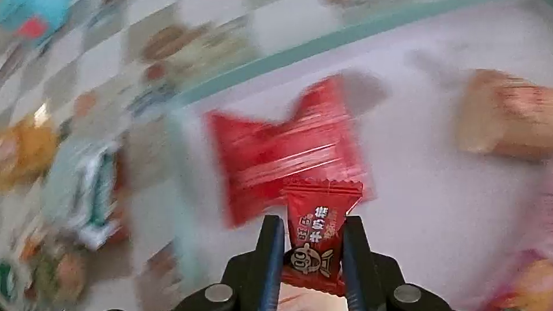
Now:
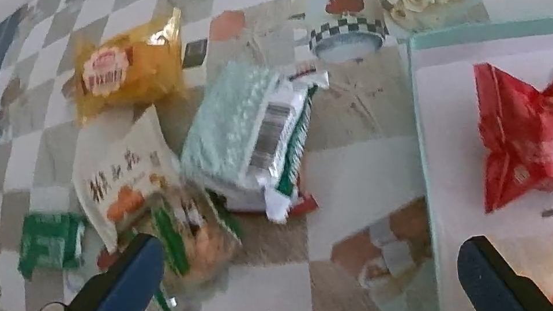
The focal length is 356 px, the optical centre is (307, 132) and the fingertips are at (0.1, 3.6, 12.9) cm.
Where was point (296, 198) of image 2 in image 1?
[110, 231]
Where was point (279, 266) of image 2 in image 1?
[117, 280]
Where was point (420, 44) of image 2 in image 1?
[182, 101]
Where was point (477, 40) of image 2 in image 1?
[230, 86]
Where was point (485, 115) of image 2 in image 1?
[216, 153]
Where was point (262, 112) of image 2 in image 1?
[73, 175]
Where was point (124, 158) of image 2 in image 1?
[27, 217]
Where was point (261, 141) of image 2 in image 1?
[75, 196]
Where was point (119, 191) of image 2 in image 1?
[24, 242]
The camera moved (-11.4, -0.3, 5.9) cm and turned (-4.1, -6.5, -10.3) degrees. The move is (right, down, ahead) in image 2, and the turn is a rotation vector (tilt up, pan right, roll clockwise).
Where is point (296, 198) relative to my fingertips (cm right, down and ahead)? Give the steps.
Same point in image 1: (110, 231)
Lens distortion: too large to triangulate
Depth by eye ≈ 17.6 cm
Right of the camera = (x − centre x) × depth / focal length = (296 − 307) × 17.6 / 356 = -0.5 cm
Down from the camera = (y − centre y) × depth / focal length = (198 − 132) × 17.6 / 356 = 3.3 cm
Offset = (right, down, depth) − fingertips = (-0.5, 3.3, 17.6) − (0.1, 3.6, 12.9) = (-0.6, -0.3, 4.7) cm
Is that point where the fingertips would close? no
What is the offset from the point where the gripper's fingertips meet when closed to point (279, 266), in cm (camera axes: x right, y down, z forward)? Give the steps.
Same point in image 1: (117, 280)
Lens distortion: too large to triangulate
Depth by eye ≈ 18.3 cm
Right of the camera ≈ -1.5 cm
Down from the camera ≈ 7.2 cm
Offset = (right, down, depth) − fingertips = (-1.5, 7.2, 18.3) − (0.1, 3.6, 12.9) = (-1.6, 3.6, 5.4) cm
Is that point where the fingertips would close? no
